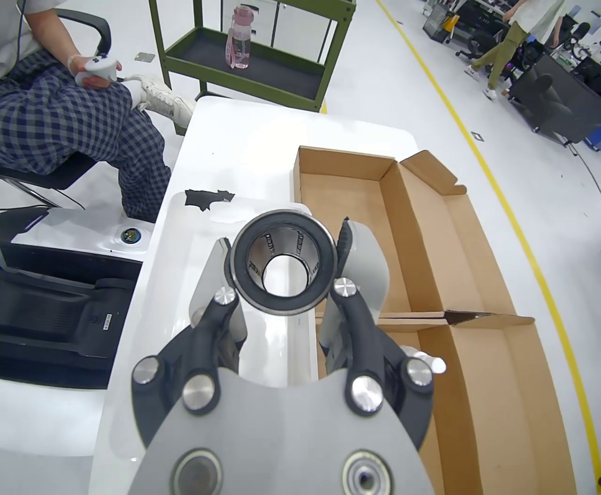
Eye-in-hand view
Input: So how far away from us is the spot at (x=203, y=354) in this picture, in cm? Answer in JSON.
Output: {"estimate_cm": 6.7}
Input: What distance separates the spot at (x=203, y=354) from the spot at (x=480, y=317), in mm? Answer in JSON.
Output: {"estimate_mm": 377}
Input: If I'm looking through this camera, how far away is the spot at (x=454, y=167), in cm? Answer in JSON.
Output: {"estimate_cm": 163.2}
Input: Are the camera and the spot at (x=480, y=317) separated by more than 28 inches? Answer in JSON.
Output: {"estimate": false}
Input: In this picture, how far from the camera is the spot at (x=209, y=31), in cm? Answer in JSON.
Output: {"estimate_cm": 99.1}
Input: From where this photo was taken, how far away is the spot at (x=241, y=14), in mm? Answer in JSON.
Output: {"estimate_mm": 819}
